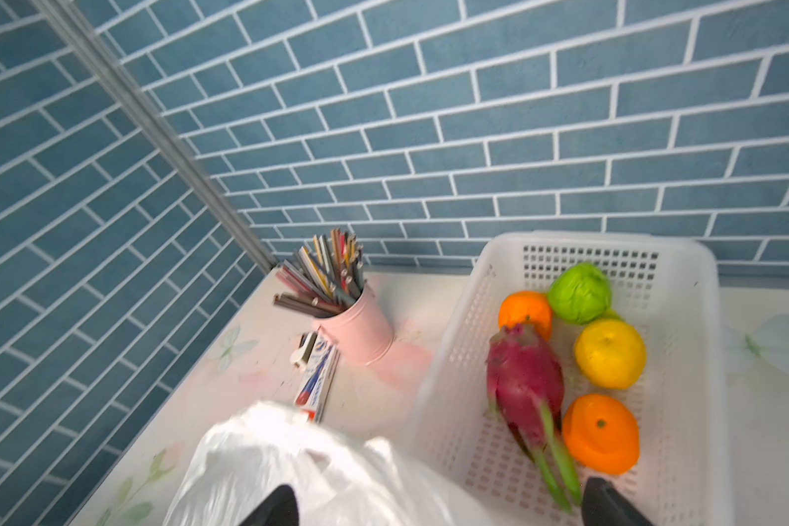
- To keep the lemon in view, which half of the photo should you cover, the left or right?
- Left
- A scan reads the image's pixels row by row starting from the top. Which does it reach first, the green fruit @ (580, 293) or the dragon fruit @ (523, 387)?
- The green fruit
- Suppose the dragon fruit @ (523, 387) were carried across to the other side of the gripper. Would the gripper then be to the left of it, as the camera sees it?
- No
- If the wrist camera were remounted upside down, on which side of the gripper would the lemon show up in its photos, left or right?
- Left
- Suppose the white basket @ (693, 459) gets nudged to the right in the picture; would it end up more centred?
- No
